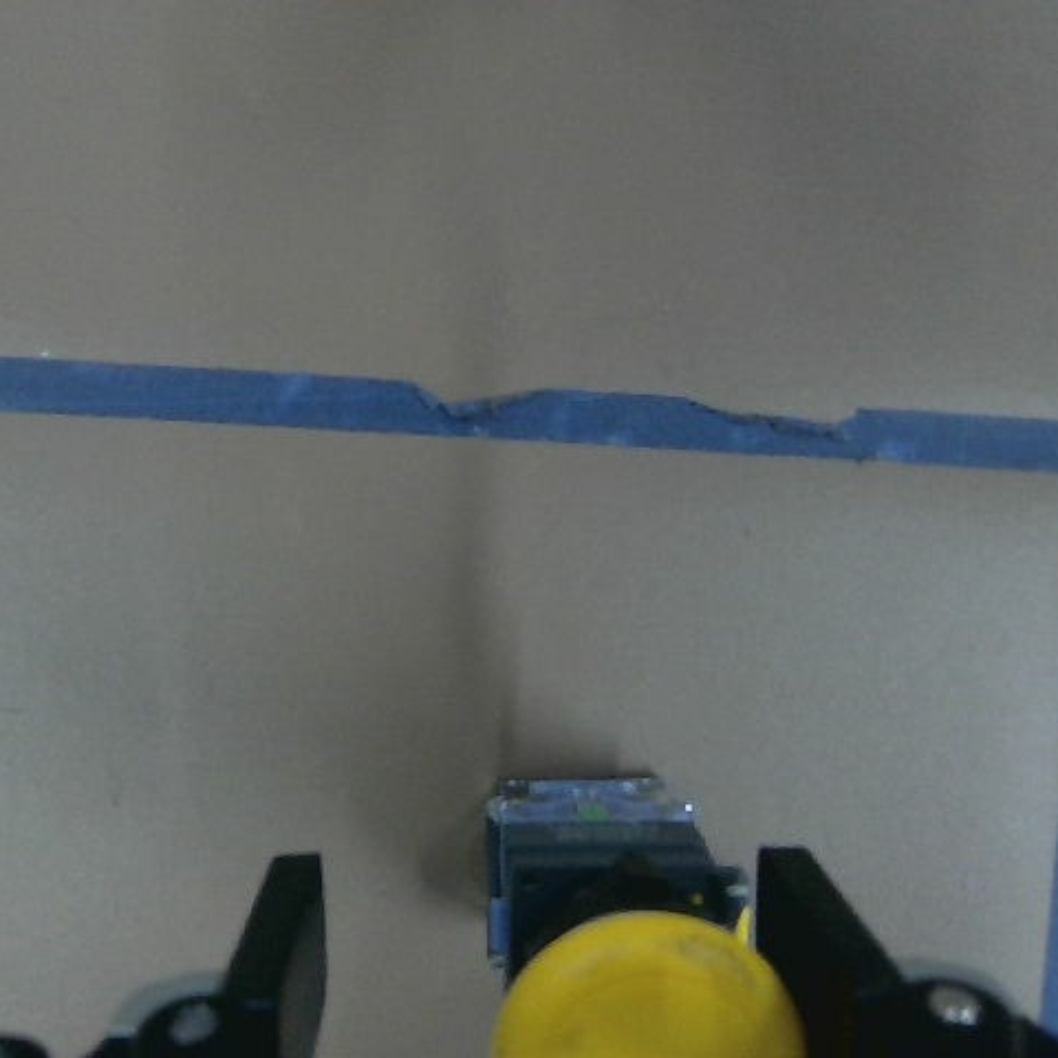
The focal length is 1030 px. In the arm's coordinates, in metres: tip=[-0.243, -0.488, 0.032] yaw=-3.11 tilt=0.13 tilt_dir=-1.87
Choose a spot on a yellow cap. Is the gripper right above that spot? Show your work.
Yellow cap: at (635, 981)
Going straight down, the gripper lands at: (536, 898)
Error right in the image ≈ 0.007 m
Error up in the image ≈ 0.004 m
Image right, in the arm's axes = (cos(yaw), sin(yaw)) = (cos(-3.11), sin(-3.11)) = (-1.000, -0.032)
Image up, in the arm's axes = (-sin(yaw), cos(yaw)) = (0.032, -1.000)
Move = error right · image right + error up · image up = 0.007 · (-1.000, -0.032) + 0.004 · (0.032, -1.000) = (-0.007, -0.004) m
Goal = tip + move = (-0.243, -0.488) + (-0.007, -0.004) = (-0.250, -0.492) m
Length of the move = √((-0.007)² + (-0.004)²) = 0.008 m
Lined up (within 0.02 m)? 0.008 < 0.02, so yes
